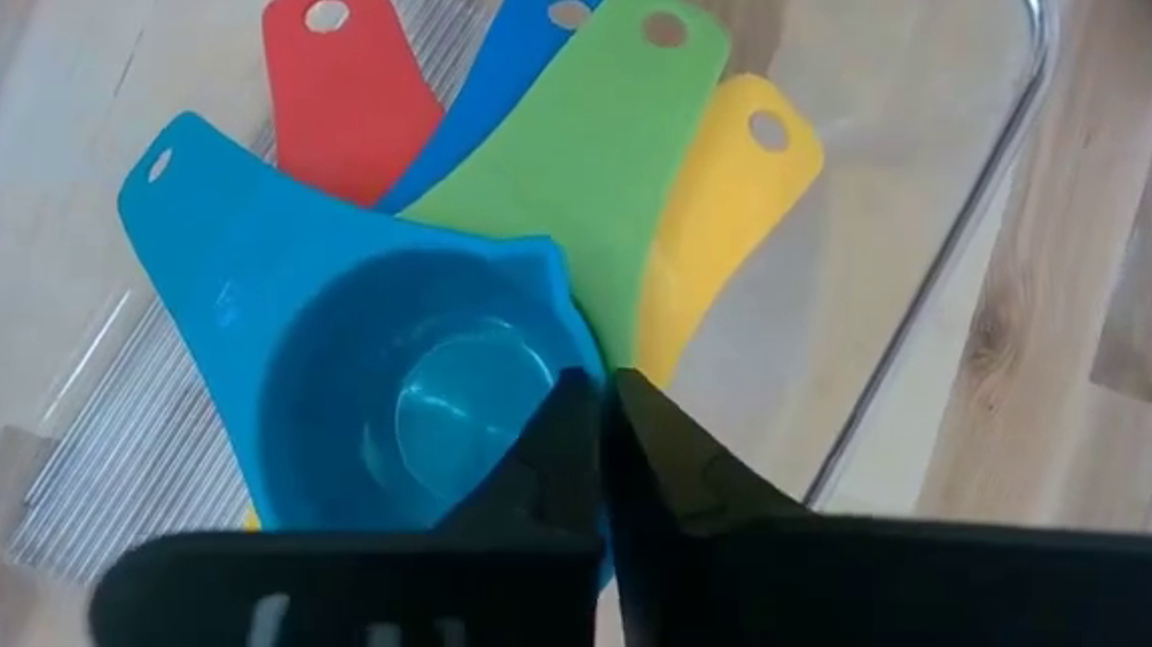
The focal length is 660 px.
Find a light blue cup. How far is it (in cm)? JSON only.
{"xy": [382, 332], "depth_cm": 12.8}
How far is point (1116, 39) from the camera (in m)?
0.216
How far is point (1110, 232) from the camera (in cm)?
21.2
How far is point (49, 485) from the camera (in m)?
0.180
